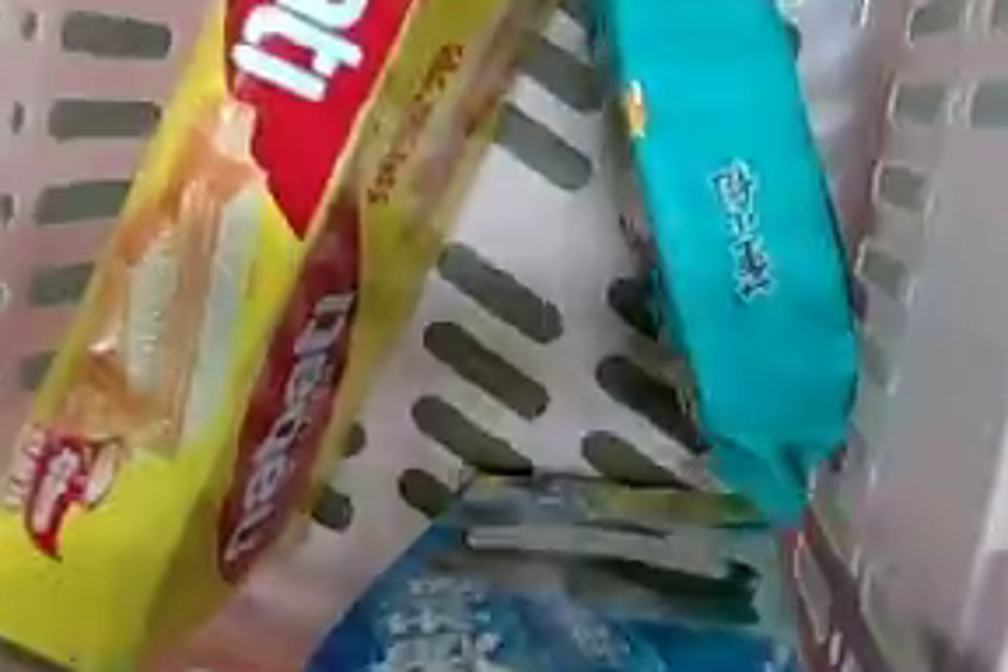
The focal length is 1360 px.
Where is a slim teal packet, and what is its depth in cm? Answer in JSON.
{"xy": [694, 43], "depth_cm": 26.3}
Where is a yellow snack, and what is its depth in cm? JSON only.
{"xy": [323, 131], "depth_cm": 22.1}
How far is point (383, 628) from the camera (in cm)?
17.0
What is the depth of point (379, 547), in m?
0.329
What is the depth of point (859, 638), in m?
0.234
